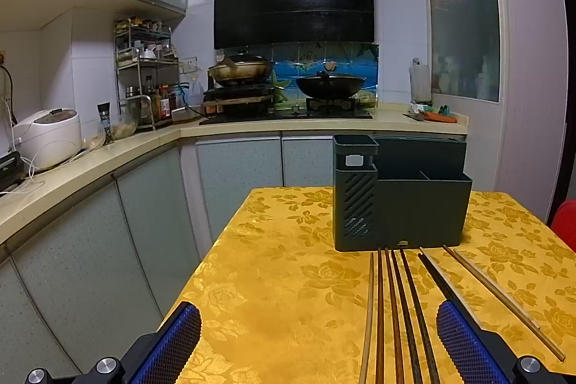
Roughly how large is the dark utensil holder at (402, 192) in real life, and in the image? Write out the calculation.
Physical span ≈ 16.7 cm
Edge pixels: (401, 247), (403, 136)
Span in the image = √((403 − 401)² + (247 − 136)²) = 111 px
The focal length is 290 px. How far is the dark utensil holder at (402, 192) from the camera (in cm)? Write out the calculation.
Distance from the camera = focal length × physical span ÷ span in the image = 290 × 16.7 ÷ 111 = 43.6 cm
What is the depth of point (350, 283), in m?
0.37
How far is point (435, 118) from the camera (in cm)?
111.2
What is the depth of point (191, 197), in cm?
121.6
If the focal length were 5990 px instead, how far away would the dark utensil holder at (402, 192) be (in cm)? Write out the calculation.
Distance from the camera = focal length × physical span ÷ span in the image = 5990 × 16.7 ÷ 111 = 901.2 cm
